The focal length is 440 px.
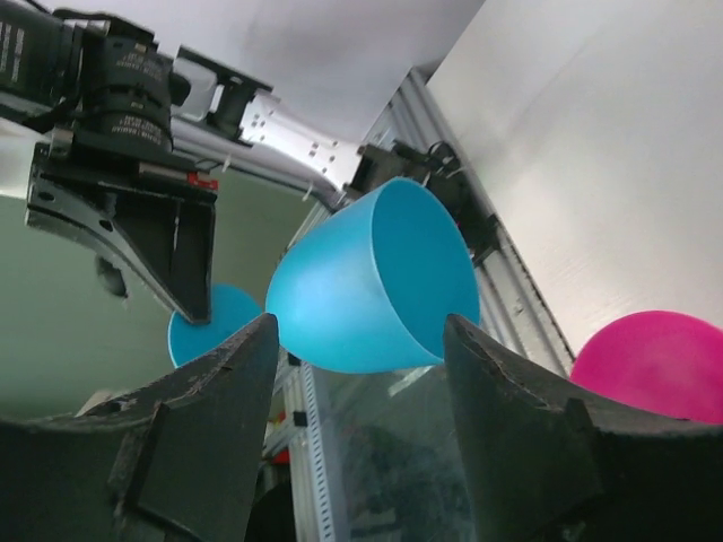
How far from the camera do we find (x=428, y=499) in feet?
1.669

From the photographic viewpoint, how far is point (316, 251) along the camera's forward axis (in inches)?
7.59

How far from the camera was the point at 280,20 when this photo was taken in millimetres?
657

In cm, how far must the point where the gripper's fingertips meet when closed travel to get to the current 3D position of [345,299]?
2.8

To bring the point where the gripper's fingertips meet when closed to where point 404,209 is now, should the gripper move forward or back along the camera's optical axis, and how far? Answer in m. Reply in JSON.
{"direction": "forward", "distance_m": 0.047}

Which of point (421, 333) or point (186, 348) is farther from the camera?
point (186, 348)

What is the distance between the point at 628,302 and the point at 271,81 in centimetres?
61.5

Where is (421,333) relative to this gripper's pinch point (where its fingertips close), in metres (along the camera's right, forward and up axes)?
(0.025, 0.033, -0.009)

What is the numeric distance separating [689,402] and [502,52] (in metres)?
0.491

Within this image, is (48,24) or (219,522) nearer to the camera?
(219,522)

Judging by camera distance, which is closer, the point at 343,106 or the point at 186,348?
the point at 186,348

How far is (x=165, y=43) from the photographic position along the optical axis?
2.114ft

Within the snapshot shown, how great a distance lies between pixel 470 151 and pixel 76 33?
0.445 metres

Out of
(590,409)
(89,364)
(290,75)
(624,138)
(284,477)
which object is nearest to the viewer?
(590,409)

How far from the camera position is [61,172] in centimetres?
24.0

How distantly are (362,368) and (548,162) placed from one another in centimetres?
37.7

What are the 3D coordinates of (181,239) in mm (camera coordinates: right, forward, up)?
(-117, 279, 20)

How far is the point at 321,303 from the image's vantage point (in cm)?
18.6

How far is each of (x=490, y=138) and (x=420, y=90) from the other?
21.1 cm

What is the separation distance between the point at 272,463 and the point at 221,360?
2.873 ft

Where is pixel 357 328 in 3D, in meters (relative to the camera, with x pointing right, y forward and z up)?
(-0.003, 0.177, -0.023)

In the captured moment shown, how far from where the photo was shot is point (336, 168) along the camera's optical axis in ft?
1.701

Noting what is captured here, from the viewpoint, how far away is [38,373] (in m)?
1.485

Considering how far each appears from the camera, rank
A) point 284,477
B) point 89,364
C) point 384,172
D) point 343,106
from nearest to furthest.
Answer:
point 384,172 < point 343,106 < point 284,477 < point 89,364

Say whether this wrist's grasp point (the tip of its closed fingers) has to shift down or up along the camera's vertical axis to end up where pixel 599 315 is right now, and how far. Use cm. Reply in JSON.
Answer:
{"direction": "down", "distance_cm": 2.3}

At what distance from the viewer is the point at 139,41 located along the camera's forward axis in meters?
0.313

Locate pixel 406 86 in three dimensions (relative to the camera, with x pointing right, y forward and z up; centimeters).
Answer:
(7.0, 75.5, 31.7)
